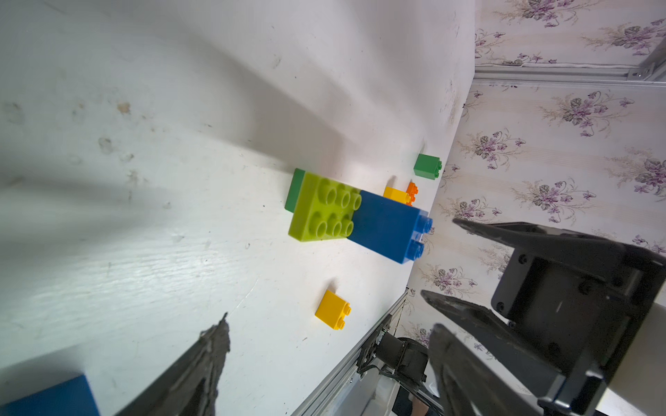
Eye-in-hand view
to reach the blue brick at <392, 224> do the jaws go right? yes
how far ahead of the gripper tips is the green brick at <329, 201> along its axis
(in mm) 44
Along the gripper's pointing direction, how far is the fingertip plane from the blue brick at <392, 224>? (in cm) 5.8
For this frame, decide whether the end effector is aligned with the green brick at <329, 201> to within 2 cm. no
